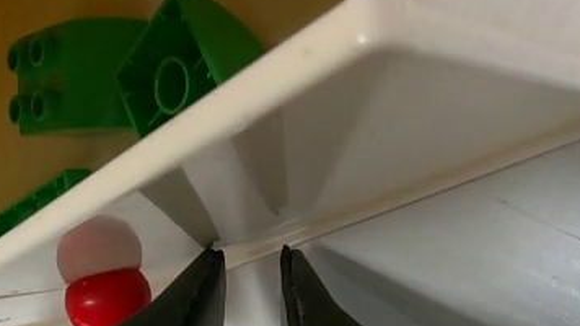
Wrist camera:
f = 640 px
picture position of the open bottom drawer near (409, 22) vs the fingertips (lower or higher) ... higher
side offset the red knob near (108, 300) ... left 3.4 centimetres
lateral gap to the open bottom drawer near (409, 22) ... right 1.7 centimetres
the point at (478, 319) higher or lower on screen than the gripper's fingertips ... lower
